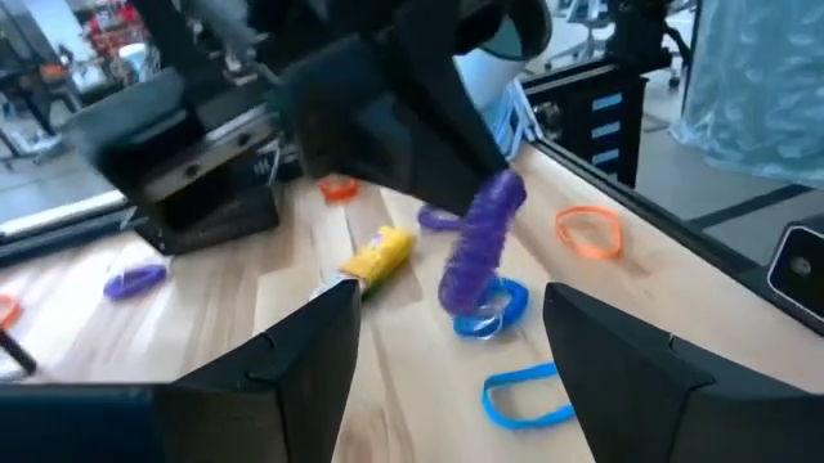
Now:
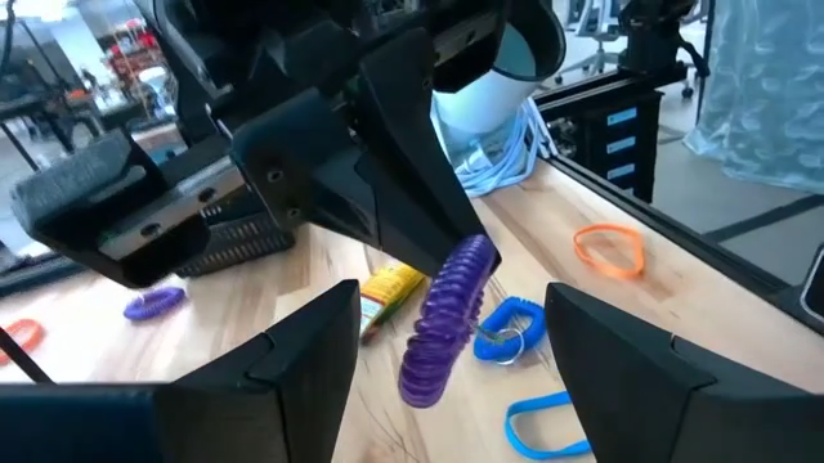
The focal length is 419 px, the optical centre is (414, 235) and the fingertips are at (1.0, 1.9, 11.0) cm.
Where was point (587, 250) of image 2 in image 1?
[568, 231]
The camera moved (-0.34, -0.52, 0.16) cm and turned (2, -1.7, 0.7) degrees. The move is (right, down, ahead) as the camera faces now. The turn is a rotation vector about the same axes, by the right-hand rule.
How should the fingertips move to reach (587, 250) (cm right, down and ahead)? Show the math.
Same point in image 1: (568, 231)
Lens distortion: small
Without the rotation = (568, 231) rotated by (-2, 1.7, -0.7) degrees = (582, 244)
Disparity in y = 244 − 250 = -6 px, too small to triangulate
Depth ≈ 33.0 cm
Right of the camera = (x − centre x) × depth / focal length = (587 − 414) × 33.0 / 419 = 13.6 cm
Down from the camera = (y − centre y) × depth / focal length = (250 − 235) × 33.0 / 419 = 1.2 cm
From the fingertips = (right, down, depth) − fingertips = (13.6, 1.2, 33.0) − (1.0, 1.9, 11.0) = (12.6, -0.7, 22.0) cm
Between the fingers? no
